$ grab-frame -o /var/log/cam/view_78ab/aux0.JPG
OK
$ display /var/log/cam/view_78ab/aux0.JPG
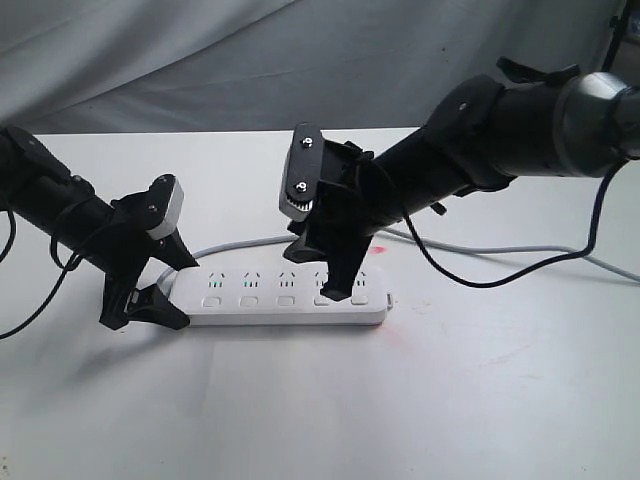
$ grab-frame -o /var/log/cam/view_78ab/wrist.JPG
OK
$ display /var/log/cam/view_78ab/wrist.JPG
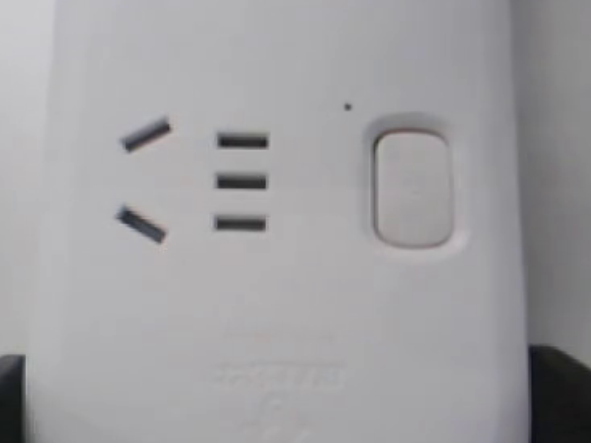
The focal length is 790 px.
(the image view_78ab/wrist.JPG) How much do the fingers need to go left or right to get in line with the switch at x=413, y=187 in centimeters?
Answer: right by 2cm
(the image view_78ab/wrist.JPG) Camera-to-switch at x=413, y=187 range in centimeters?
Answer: about 11cm
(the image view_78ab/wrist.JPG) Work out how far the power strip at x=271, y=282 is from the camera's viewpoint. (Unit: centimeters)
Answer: about 11cm
